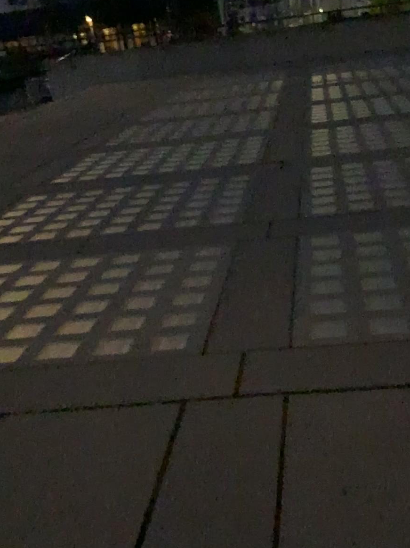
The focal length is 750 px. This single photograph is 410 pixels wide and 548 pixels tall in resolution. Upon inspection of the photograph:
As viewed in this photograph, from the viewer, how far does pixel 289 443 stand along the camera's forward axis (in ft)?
8.36

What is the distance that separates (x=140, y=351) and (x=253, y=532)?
4.69ft

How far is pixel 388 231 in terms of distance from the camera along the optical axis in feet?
14.8

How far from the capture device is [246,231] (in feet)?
16.0

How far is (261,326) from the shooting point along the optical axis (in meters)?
3.50

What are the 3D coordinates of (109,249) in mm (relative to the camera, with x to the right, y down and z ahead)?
(-626, -163, 4972)

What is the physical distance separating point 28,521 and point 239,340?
1337 mm

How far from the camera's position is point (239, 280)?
410cm

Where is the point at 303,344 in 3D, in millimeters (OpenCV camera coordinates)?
(428, 306, 3251)

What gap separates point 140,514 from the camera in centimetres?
230

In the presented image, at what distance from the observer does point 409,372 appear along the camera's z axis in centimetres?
288

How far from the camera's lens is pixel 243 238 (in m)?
4.76

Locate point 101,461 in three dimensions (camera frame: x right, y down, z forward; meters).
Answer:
(-0.36, 0.65, 2.62)

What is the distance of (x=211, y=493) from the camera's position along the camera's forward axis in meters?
2.35
